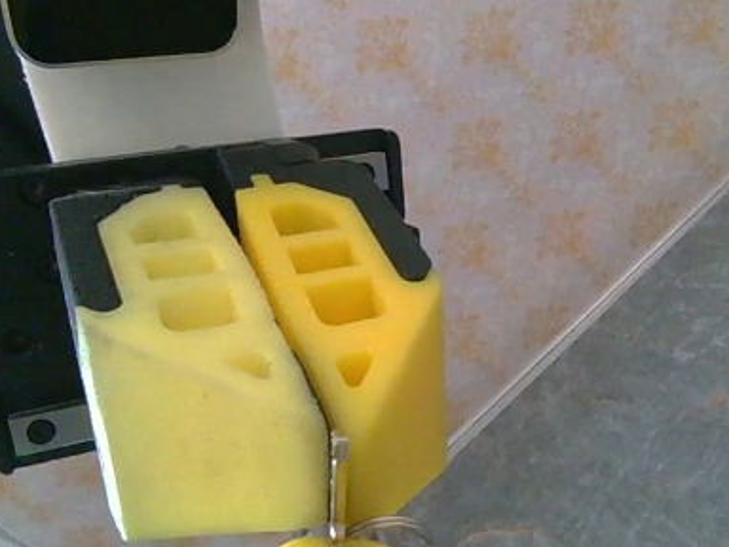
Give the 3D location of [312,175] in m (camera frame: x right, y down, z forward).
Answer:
(-0.010, -0.018, 0.138)

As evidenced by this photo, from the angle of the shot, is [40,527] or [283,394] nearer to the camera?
[283,394]

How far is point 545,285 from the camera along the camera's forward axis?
736 millimetres

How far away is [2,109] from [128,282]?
120 millimetres

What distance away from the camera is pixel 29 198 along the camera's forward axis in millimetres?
138

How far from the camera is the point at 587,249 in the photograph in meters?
0.730

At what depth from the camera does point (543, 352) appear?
0.702 m

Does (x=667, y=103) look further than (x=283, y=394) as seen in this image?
Yes

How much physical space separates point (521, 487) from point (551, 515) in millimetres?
46

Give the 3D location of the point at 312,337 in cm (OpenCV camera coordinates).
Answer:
(-0.7, 0.9, 10.1)

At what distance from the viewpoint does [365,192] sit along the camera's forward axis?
13.5 cm

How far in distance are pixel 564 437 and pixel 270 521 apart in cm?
51.1

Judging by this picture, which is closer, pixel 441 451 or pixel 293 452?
pixel 293 452

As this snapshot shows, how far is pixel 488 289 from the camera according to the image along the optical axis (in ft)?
2.395

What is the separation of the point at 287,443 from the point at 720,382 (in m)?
0.470

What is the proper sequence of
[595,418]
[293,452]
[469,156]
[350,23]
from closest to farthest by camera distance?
[293,452]
[595,418]
[350,23]
[469,156]

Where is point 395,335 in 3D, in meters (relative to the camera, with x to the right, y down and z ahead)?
(0.004, 0.009, 0.103)

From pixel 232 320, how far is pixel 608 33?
0.653 metres

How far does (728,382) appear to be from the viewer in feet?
1.583

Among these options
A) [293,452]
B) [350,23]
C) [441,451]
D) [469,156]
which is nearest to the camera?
[293,452]

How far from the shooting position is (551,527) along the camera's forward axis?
512 mm

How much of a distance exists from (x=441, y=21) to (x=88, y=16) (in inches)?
21.95

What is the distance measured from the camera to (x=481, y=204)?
70.4cm
